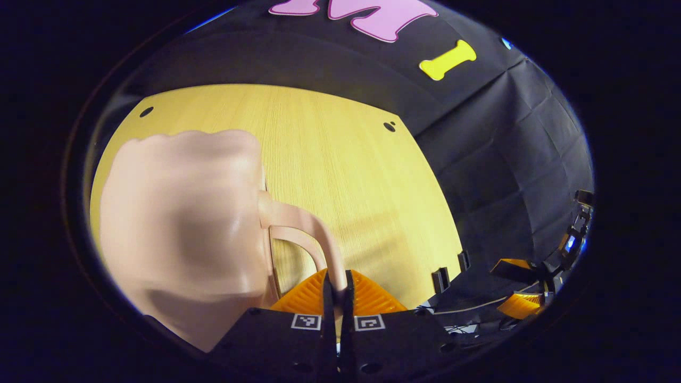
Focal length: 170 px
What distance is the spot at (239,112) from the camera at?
33 centimeters.
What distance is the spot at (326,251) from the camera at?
12 centimeters.
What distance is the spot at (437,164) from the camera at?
83 centimeters.
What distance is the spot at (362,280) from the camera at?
12 centimeters.
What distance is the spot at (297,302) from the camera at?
9 centimeters.
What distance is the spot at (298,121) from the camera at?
40 centimeters.
